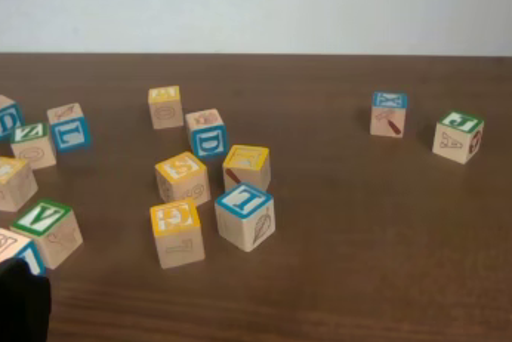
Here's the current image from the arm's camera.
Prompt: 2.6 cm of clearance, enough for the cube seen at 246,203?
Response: No

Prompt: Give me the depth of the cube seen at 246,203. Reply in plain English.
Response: The camera sees the cube seen at 246,203 at a depth of 12.9 in.

